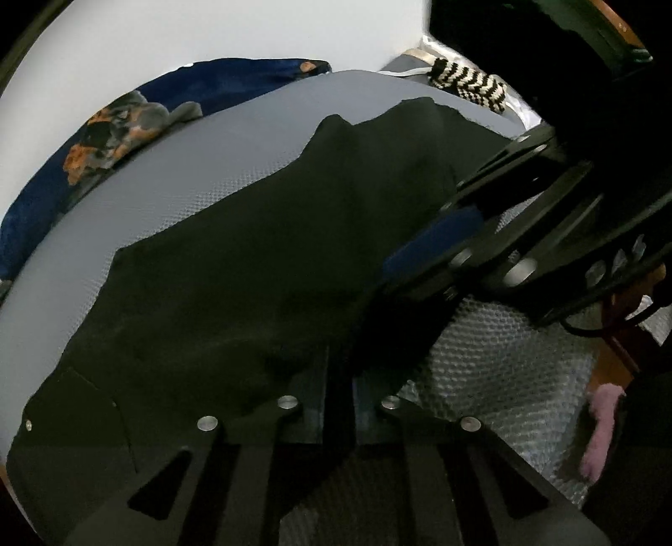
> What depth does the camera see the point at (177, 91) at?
30.1 centimeters
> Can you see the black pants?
yes
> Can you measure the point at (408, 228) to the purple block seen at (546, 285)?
purple block not found
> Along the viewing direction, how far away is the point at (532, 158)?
8.4 centimeters
